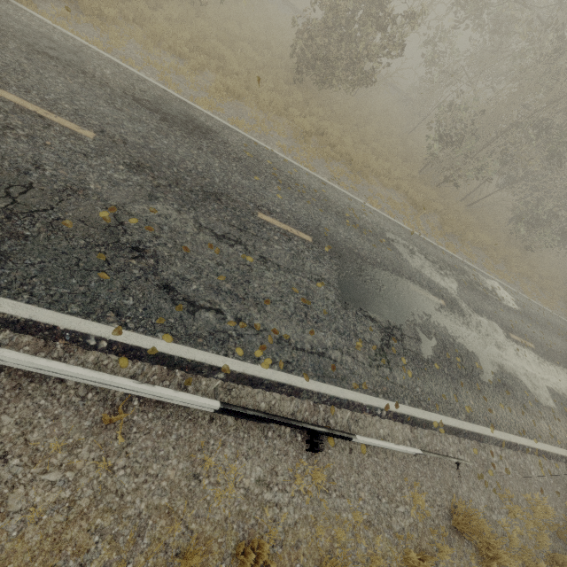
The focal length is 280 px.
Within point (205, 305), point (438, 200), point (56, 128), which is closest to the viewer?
point (205, 305)

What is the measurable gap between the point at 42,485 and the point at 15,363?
1270 millimetres

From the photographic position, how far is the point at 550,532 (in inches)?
241

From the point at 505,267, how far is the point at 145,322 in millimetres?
18298

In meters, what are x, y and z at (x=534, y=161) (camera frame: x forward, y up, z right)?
(14.26, 6.13, 12.63)

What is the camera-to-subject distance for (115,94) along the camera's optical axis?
21.4 feet

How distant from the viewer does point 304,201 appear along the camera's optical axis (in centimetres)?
808

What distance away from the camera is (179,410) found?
3.85 meters

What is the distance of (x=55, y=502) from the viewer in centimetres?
286

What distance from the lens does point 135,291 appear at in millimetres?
4254

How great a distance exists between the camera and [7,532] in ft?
8.59

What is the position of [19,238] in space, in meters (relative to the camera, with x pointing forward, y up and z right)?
(3.84, 0.61, -3.57)

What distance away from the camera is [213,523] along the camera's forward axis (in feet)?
11.1

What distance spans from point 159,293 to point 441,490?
6200 mm

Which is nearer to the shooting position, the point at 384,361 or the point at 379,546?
the point at 379,546

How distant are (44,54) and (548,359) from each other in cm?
1758

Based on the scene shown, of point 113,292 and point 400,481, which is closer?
point 113,292

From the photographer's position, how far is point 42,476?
2918 millimetres

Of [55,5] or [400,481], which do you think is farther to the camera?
[55,5]

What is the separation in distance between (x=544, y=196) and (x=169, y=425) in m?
21.7

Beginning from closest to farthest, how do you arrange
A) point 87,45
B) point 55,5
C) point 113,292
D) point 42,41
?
point 113,292, point 42,41, point 87,45, point 55,5

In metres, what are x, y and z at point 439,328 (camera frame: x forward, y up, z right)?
(7.96, -1.26, 4.39)

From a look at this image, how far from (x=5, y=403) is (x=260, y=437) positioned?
10.1 ft
